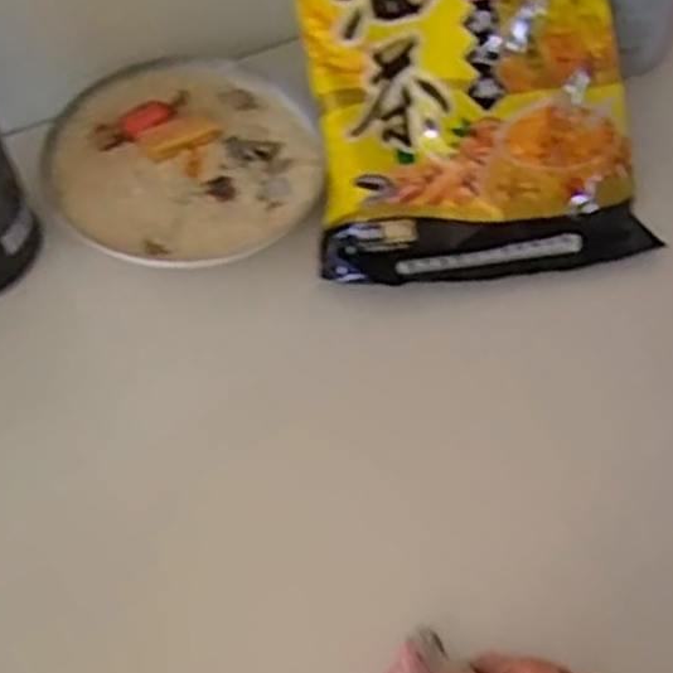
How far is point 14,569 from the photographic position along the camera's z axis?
0.59m

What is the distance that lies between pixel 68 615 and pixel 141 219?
24.9cm

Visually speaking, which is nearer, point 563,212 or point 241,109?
point 563,212

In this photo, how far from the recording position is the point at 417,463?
66.4cm

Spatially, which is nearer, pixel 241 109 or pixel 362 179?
pixel 362 179

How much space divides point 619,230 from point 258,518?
0.30 metres

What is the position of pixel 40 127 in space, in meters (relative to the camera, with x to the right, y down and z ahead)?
(-0.188, -0.132, 0.654)

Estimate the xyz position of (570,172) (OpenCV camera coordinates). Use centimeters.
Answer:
(14.9, -10.4, 62.8)

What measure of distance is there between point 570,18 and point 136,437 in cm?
39.0

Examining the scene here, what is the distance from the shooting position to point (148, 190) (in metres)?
0.63

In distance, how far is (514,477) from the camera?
0.67m

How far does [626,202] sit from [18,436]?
41.7cm

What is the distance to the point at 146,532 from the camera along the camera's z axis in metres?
0.63

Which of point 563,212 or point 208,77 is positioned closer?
point 563,212

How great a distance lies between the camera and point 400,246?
61.9cm

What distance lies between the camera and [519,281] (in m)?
0.65

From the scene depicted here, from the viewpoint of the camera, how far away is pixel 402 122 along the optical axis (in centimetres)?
62.5

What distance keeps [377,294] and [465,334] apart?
0.07 metres

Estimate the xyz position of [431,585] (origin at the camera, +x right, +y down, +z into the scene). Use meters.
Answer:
(0.066, 0.171, 0.664)

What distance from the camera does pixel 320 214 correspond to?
2.077 feet

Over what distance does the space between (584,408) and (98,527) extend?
33.2 centimetres
